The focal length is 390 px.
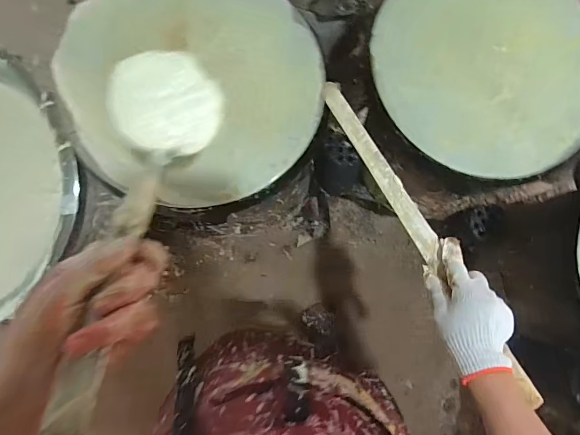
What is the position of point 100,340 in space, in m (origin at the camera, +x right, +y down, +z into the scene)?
(-0.117, 0.078, 0.269)

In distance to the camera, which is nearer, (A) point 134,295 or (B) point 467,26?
(A) point 134,295

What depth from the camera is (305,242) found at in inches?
54.52

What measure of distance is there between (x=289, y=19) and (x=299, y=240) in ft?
2.748

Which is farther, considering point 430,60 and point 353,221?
point 353,221

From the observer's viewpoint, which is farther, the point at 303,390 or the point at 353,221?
the point at 353,221

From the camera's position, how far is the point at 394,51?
61.3 cm

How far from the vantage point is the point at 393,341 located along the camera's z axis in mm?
1337

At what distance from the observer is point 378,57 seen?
62.1 centimetres

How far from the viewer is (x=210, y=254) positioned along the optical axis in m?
1.404

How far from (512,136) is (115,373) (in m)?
1.180

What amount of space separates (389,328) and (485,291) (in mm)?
952

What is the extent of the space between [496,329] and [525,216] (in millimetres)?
537

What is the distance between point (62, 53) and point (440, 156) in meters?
0.577

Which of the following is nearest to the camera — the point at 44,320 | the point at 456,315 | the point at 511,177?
the point at 44,320

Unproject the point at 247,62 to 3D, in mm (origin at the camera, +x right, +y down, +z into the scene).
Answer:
(-62, -245, 645)

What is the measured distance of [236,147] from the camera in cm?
63.4

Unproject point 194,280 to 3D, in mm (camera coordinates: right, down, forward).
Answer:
(-308, 214, 1377)

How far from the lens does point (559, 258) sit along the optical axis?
0.763 m

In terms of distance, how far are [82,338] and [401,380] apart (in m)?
1.263

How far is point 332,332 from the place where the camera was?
1283 mm

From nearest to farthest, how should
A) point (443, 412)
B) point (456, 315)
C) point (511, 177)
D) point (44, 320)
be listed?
1. point (44, 320)
2. point (456, 315)
3. point (511, 177)
4. point (443, 412)

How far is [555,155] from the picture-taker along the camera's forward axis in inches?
22.99
